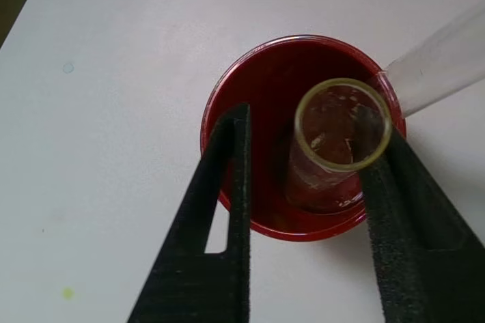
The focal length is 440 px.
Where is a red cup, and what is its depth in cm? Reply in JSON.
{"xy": [267, 80], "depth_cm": 19.7}
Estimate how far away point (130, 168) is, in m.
0.29
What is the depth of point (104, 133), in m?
0.30
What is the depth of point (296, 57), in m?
0.19
